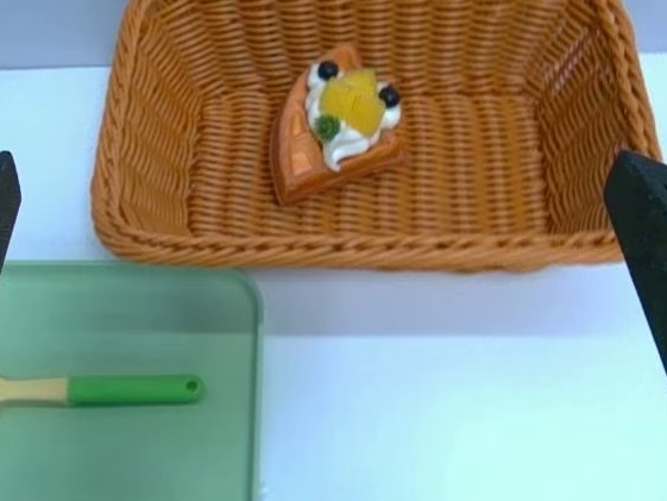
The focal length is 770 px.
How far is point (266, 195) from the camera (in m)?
0.492
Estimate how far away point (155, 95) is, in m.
0.480
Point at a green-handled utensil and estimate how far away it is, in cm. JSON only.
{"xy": [165, 387], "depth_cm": 43.3}
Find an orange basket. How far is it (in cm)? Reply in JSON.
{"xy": [498, 42], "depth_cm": 48.9}
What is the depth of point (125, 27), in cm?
47.2
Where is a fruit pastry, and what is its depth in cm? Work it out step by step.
Pixel: (339, 143)
Endpoints: (272, 140), (399, 94)
Size in pixels = √((399 - 272)² + (140 - 94)²) = 135 px
Real size ≈ 7.9 cm
Distance = focal length × real size / size in pixels = 770 × 7.9 / 135 = 45.1 cm
